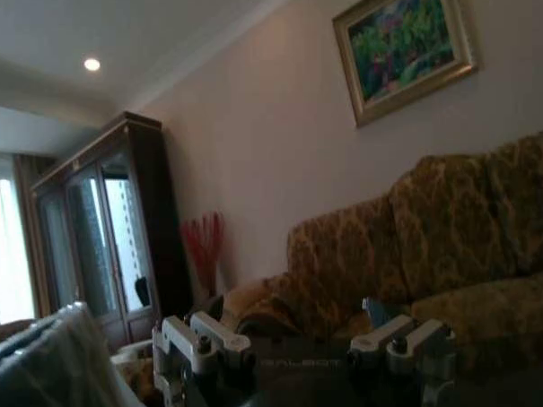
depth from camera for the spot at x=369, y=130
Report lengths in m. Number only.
2.110
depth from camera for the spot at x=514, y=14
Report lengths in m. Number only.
1.741
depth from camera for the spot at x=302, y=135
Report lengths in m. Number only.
2.323
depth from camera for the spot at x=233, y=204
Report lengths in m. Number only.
2.598
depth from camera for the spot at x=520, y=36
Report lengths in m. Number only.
1.731
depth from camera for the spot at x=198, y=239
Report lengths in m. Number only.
2.554
